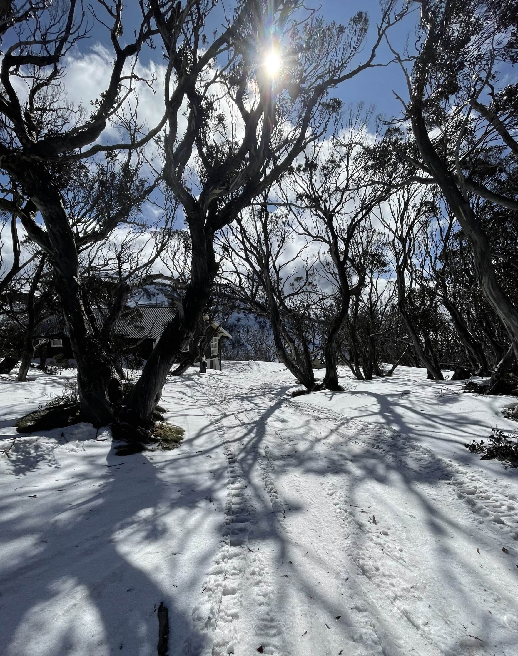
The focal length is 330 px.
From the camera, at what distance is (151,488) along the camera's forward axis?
332cm

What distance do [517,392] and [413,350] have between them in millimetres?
16716

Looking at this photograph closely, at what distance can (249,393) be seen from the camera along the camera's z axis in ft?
38.8

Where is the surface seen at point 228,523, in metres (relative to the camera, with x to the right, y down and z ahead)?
(-0.25, 1.63, 2.69)

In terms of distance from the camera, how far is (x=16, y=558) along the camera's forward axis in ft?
6.88

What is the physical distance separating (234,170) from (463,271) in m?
10.6

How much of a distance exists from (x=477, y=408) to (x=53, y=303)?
11.3 meters

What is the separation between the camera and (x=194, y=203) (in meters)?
5.83

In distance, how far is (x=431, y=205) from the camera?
1353cm

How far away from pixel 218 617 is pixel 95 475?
241 centimetres

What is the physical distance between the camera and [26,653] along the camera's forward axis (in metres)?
1.45

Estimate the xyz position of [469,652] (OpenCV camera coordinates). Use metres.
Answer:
(1.03, 1.59, 1.54)

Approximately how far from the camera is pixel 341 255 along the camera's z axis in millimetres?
13251

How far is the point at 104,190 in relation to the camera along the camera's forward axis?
10.1m

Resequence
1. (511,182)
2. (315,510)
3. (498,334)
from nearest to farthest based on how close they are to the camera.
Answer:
(315,510), (511,182), (498,334)

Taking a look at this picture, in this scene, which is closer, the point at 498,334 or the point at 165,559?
the point at 165,559

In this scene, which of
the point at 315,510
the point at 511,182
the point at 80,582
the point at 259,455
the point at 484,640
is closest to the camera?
the point at 484,640

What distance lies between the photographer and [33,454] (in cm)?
372

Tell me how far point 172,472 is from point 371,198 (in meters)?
11.3

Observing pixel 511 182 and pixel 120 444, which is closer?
pixel 120 444

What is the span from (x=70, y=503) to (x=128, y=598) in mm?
1401

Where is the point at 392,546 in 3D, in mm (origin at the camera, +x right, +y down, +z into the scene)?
(973, 1601, 2350)

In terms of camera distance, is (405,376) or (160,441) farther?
(405,376)
